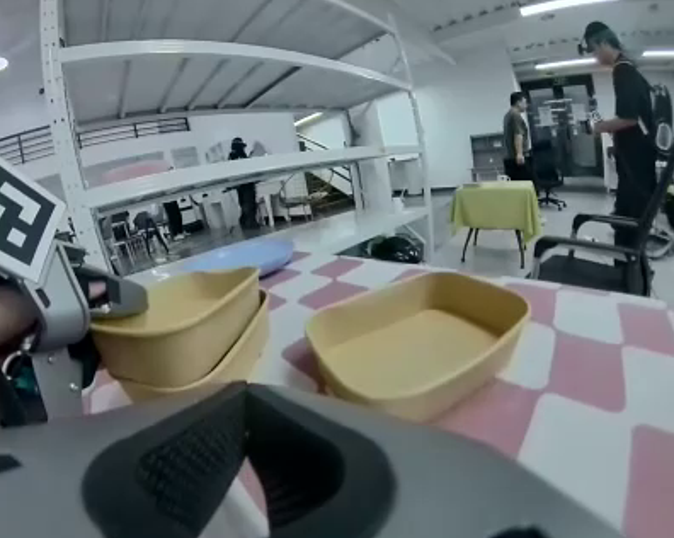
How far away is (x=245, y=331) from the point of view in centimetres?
20.2

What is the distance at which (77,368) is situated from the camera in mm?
100

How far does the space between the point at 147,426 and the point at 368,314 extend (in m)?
0.211

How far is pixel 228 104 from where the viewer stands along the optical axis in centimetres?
119.6

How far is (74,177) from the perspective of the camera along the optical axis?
0.388 metres

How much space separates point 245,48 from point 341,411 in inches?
42.21

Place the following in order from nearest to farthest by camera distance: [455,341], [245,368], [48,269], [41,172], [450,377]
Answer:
[48,269]
[450,377]
[245,368]
[455,341]
[41,172]

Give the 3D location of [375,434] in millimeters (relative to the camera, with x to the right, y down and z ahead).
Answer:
(14, 48, 71)

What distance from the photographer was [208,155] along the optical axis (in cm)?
476.2

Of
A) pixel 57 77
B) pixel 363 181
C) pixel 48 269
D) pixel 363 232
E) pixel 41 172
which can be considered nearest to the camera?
pixel 48 269

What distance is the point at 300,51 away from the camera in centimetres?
150.7

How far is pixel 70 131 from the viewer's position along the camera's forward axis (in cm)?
35.9

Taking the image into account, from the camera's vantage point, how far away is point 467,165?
4.697 metres

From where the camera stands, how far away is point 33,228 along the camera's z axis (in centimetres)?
7.2

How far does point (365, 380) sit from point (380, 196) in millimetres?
2126

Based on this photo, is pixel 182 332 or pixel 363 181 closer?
pixel 182 332

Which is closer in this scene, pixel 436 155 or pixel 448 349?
pixel 448 349

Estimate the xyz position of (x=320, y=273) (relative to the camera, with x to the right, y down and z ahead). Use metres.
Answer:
(-0.027, 0.007, 0.447)

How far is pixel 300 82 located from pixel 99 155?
531.8cm

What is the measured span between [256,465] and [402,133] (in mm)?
5644

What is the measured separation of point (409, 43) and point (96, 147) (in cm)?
600.5

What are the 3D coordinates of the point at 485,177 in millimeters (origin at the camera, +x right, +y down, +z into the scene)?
(2801, -1600, 4619)

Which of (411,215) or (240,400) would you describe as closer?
(240,400)
